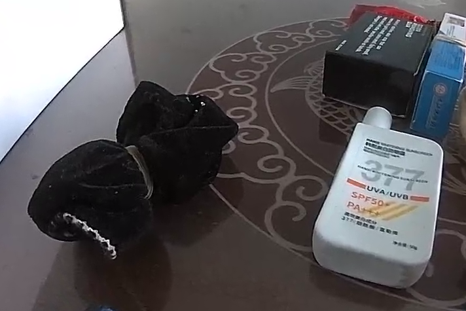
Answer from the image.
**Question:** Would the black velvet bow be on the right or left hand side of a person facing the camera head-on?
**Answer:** right

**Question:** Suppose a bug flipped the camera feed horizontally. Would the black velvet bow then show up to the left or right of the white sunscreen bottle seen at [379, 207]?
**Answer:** right

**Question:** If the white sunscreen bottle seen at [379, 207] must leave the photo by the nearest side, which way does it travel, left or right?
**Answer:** right

